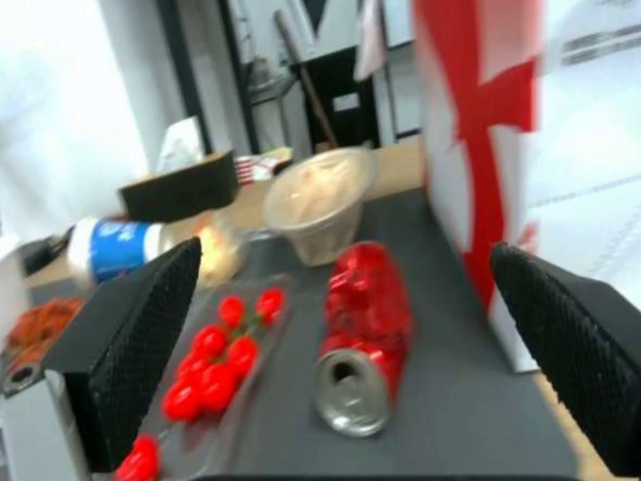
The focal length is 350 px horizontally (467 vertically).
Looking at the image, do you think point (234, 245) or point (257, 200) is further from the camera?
point (257, 200)

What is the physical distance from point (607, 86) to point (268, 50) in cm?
256.4

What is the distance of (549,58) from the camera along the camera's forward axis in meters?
0.186

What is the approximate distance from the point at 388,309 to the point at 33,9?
0.880 meters

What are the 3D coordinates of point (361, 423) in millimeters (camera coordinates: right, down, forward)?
(28, 94, 242)

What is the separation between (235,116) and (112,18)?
1.906 ft

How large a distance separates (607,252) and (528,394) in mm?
83

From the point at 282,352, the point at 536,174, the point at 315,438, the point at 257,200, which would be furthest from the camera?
the point at 257,200

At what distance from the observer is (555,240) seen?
0.706ft

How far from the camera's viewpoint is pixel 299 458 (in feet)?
0.806

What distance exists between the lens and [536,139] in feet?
0.649

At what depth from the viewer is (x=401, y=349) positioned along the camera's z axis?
0.852ft

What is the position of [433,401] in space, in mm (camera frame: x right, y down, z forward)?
(80, 86, 252)

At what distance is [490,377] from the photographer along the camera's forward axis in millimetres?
254

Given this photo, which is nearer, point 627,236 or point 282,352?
point 627,236

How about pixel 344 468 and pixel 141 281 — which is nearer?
pixel 141 281

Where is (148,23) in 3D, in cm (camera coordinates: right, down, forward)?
(-43.5, -41.0, 87.2)

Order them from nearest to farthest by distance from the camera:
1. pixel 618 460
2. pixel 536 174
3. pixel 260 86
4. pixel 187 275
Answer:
pixel 618 460, pixel 187 275, pixel 536 174, pixel 260 86

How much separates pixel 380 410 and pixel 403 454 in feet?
0.078

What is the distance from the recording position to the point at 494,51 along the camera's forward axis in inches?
8.25

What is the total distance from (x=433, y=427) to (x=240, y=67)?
1.309 meters

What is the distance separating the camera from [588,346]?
0.080m

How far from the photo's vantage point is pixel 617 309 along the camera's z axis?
3.24 inches
